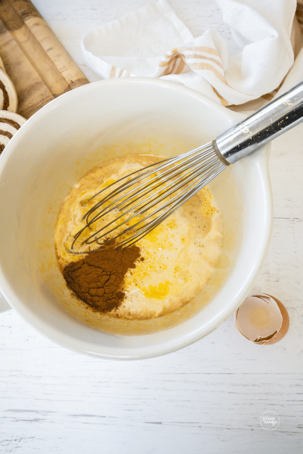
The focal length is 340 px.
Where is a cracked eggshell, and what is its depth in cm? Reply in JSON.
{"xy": [262, 319], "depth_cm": 29.7}
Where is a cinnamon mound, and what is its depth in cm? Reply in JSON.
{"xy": [101, 276], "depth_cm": 27.1}
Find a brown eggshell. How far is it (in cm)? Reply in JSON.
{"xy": [274, 334], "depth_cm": 28.5}
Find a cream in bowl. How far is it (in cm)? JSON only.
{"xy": [141, 261], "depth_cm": 29.0}
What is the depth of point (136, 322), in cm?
27.9
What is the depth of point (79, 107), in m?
0.25
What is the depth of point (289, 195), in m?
0.31
